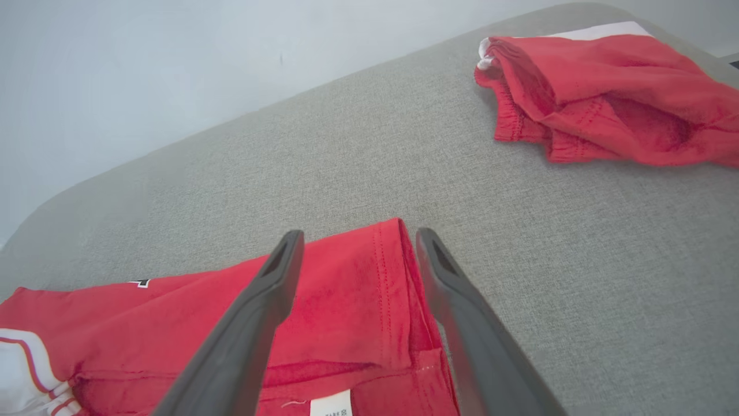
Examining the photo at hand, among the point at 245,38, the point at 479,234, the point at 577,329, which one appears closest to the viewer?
the point at 577,329

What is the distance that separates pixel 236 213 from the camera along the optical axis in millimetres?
274

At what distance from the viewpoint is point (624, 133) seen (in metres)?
0.166

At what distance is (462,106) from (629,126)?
134 millimetres

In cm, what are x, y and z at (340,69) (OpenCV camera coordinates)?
(-5.3, -30.3, 53.6)

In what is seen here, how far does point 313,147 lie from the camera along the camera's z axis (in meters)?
0.300

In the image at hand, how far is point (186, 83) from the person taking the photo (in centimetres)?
53.0

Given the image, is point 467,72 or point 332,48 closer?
point 467,72

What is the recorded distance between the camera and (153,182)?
0.367 metres

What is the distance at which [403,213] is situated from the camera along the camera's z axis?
22.0cm

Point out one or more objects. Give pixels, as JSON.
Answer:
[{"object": "small white label", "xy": [331, 408]}]

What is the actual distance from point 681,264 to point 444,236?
0.136 meters

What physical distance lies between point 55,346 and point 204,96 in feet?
1.607

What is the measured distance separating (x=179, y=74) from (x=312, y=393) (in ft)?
2.005

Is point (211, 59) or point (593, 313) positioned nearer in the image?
point (593, 313)

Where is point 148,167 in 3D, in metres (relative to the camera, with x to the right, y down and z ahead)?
(-0.317, -0.088, 0.403)

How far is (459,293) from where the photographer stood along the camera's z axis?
3.07 inches

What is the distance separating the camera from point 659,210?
6.73 inches
